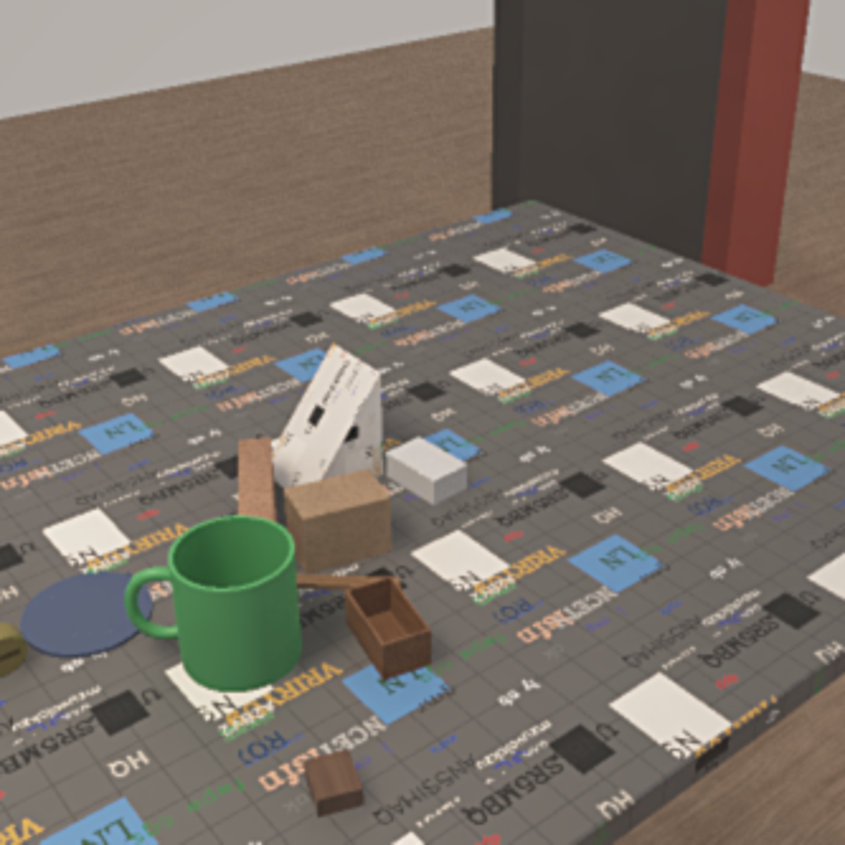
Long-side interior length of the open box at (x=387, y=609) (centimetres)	6.8
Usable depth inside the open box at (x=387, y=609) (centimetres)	3.2
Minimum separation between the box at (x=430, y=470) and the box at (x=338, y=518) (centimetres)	5.8
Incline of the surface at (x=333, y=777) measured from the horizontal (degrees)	0
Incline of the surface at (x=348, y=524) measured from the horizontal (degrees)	90
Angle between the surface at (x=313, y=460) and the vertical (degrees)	38
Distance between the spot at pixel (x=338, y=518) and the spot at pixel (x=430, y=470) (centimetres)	13.1
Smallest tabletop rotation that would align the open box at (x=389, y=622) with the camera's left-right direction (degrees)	64
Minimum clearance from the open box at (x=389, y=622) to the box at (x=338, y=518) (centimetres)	7.1
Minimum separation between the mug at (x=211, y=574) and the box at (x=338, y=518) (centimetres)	5.6
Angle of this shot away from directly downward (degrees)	60
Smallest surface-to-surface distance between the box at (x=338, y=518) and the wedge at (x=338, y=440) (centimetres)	4.8
